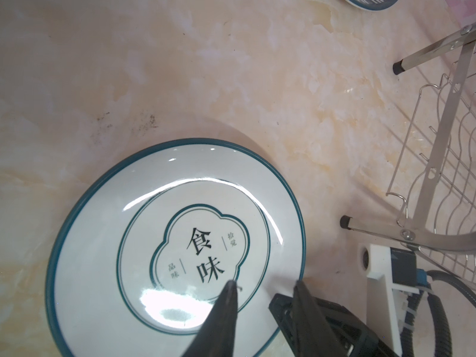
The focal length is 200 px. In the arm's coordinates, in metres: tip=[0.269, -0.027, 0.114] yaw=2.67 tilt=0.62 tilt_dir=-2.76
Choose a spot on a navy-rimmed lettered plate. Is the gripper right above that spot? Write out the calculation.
Navy-rimmed lettered plate: pixel (189, 218)
Going straight down, the gripper lands at: (215, 236)
Offset right in the image ~ -0.023 m
Offset up in the image ~ 0.018 m
Image right, in the arm's axes = (cos(yaw), sin(yaw)) = (cos(2.67), sin(2.67)) = (-0.891, 0.454)
Image up, in the arm's axes = (-sin(yaw), cos(yaw)) = (-0.454, -0.891)
Move = offset right * image right + offset up * image up = -0.023 * (-0.891, 0.454) + 0.018 * (-0.454, -0.891) = (0.012, -0.026) m
New position = tip + move = (0.269, -0.027) + (0.012, -0.026) = (0.281, -0.053) m
Distance to move = sqrt(0.012**2 + (-0.026)**2) = 0.029 m
Lined up (within 0.02 m)? 0.029 >= 0.02, so no
